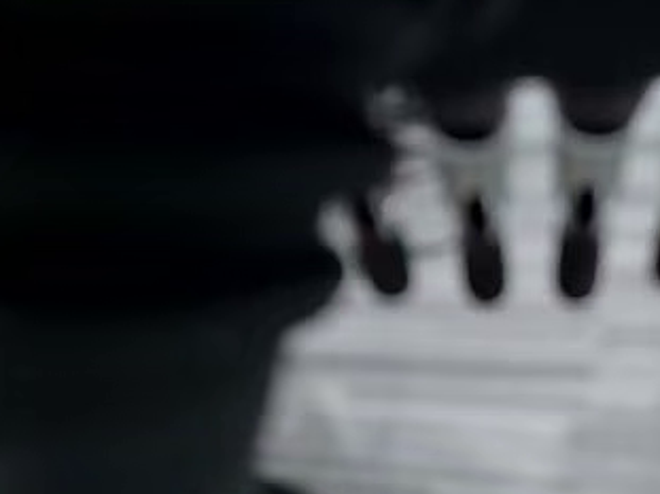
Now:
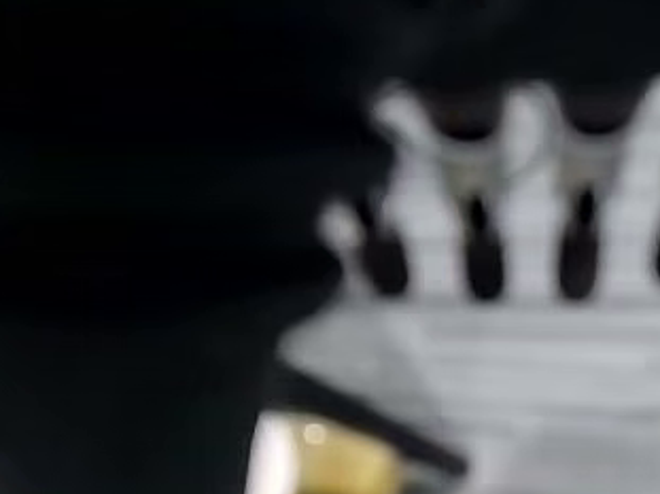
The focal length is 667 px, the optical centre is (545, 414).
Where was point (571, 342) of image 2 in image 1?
[492, 409]
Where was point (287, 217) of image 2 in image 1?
on the gripper
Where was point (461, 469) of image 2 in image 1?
out of view
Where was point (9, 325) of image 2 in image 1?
on the gripper
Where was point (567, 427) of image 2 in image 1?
out of view
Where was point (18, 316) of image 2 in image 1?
on the gripper
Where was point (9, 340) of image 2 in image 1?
on the gripper
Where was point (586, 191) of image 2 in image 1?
on the gripper
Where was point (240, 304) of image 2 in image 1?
on the gripper
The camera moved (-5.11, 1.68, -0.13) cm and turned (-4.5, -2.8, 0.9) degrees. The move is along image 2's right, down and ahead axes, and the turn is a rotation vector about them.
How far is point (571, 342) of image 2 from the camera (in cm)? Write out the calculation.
In image 1: (492, 409)
Lens distortion: small
Corrected for the turn = (492, 409) rotated by (4.5, 2.8, -0.9) degrees = (524, 357)
Disparity in x = 524 - 571 = -47 px
Pixels from centre = 524 - 545 = -21 px
Depth = (focal length * move right - pixels from centre * move ahead) / disparity = (667 * (-5.11) - (-21) * (-0.13)) / (-47) = (-3408.37 - 2.73) / (-47) = -3411.1 / (-47) = 72.6 cm
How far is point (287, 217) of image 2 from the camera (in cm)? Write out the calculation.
In image 1: it moves with the camera, so can't triangulate
Estimated depth ≈ 7.5 cm
